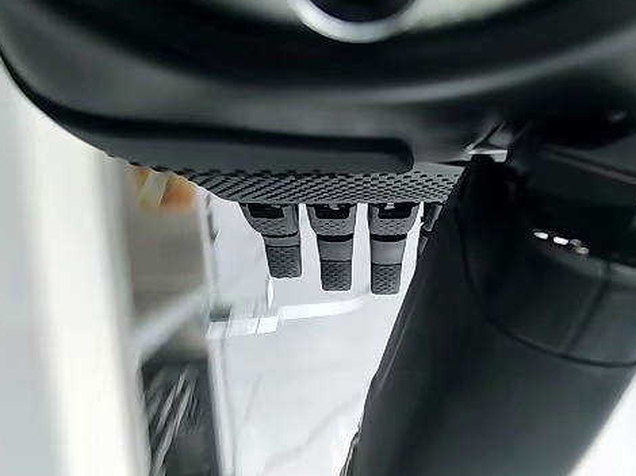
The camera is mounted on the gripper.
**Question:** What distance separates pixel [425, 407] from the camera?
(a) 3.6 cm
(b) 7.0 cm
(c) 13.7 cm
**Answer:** (b) 7.0 cm

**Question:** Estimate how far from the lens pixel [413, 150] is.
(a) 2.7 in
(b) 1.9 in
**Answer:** (a) 2.7 in

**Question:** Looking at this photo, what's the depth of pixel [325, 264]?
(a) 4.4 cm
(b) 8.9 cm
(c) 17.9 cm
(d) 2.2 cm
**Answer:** (c) 17.9 cm

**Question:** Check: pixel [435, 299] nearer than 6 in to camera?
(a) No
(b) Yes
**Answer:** (b) Yes

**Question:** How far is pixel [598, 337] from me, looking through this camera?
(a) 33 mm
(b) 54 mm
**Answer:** (b) 54 mm

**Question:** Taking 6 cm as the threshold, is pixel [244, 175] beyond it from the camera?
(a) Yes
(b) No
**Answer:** (a) Yes

